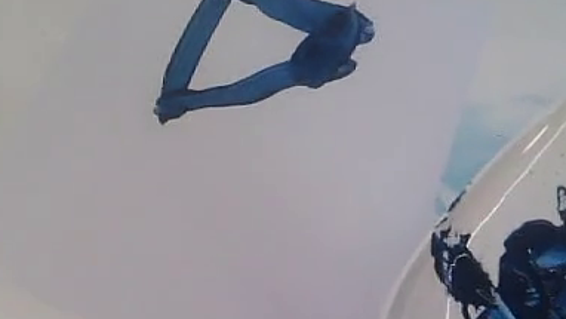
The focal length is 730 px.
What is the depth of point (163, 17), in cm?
39.9
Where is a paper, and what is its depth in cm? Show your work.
Pixel: (239, 241)
Edge pixels: (60, 67), (434, 208)
Size in pixels = √((434 - 60)² + (208 - 67)²) = 400 px
True size ≈ 20.9 cm
Depth = focal length × true size / size in pixels = 730 × 20.9 / 400 = 38.1 cm
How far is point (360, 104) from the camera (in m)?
0.41
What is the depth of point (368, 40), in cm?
42.7
